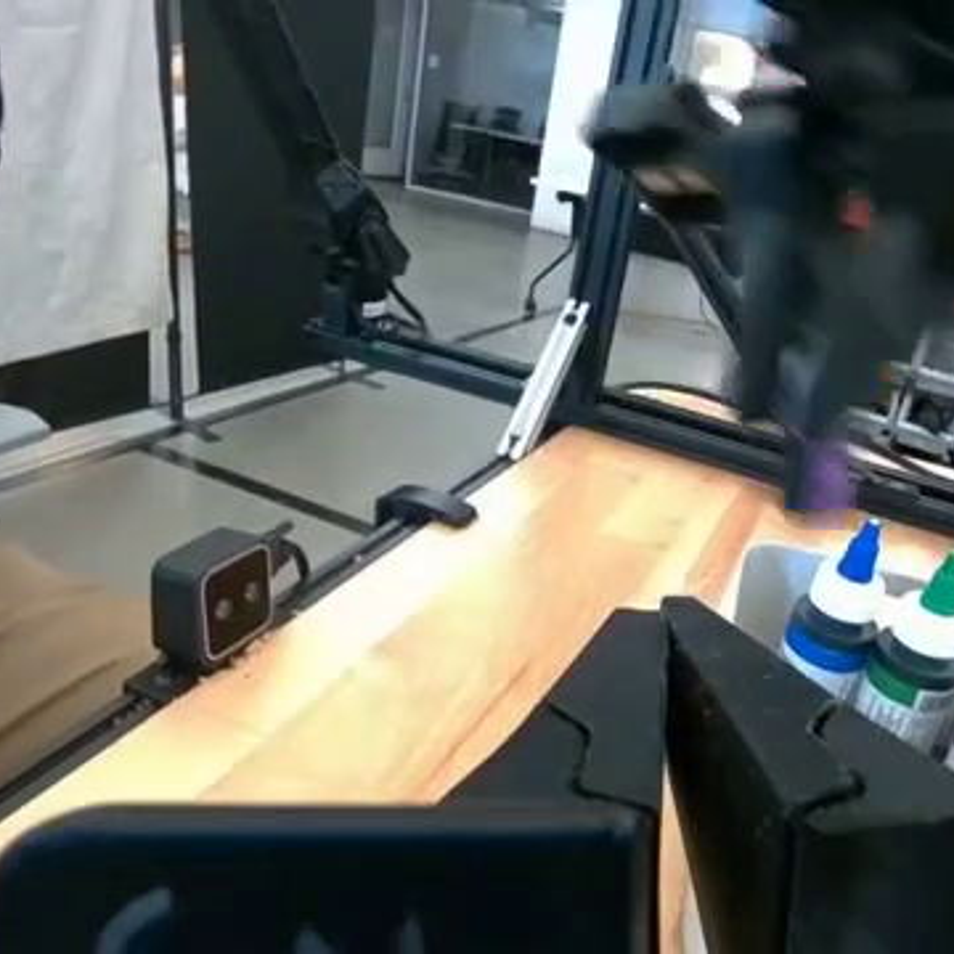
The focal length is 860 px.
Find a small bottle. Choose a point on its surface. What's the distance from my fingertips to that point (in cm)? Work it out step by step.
Where the fingertips would meet: pixel (660, 628), depth ≈ 10.9 cm
Small bottle: pixel (833, 632), depth ≈ 34.6 cm
Ahead = object depth − fingertip depth = 34.6 − 10.9 = 23.7 cm
Right of the fingertips ≈ 9.3 cm
Down from the fingertips ≈ 4.2 cm
Straight-line distance = √(ahead² + right² + down²) = √(23.7² + 9.3² + 4.2²) = 25.8 cm
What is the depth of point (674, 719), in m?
0.087
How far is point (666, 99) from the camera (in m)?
0.241
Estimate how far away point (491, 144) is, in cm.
478.5
